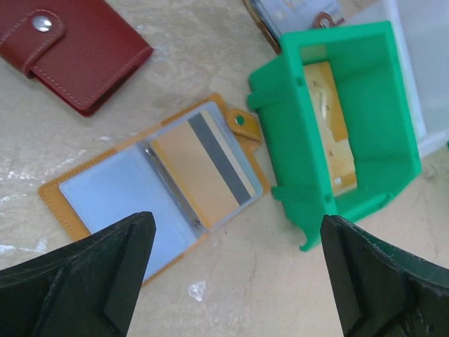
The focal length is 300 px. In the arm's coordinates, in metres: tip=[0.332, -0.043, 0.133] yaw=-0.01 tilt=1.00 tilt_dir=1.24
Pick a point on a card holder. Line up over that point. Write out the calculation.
Card holder: at (57, 49)
Going straight down, the gripper lands at: (181, 210)
Error right in the image ~ -0.090 m
Error up in the image ~ 0.107 m
Image right, in the arm's axes = (cos(yaw), sin(yaw)) = (cos(-0.01), sin(-0.01)) = (1.000, -0.010)
Image up, in the arm's axes = (-sin(yaw), cos(yaw)) = (0.010, 1.000)
Move = error right * image right + error up * image up = -0.090 * (1.000, -0.010) + 0.107 * (0.010, 1.000) = (-0.089, 0.108) m
Goal = tip + move = (0.332, -0.043) + (-0.089, 0.108) = (0.243, 0.065) m
Length of the move = sqrt((-0.089)**2 + 0.108**2) = 0.140 m
Lined up to begin with (within 0.02 m)? 0.140 >= 0.02, so no
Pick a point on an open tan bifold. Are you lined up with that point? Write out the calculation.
Open tan bifold: at (102, 193)
Going straight down, the gripper lands at: (181, 210)
Error right in the image ~ -0.059 m
Error up in the image ~ 0.013 m
Image right, in the arm's axes = (cos(yaw), sin(yaw)) = (cos(-0.01), sin(-0.01)) = (1.000, -0.010)
Image up, in the arm's axes = (-sin(yaw), cos(yaw)) = (0.010, 1.000)
Move = error right * image right + error up * image up = -0.059 * (1.000, -0.010) + 0.013 * (0.010, 1.000) = (-0.059, 0.014) m
Goal = tip + move = (0.332, -0.043) + (-0.059, 0.014) = (0.273, -0.029) m
Length of the move = sqrt((-0.059)**2 + 0.014**2) = 0.061 m
Lined up (within 0.02 m)? 0.061 >= 0.02, so no
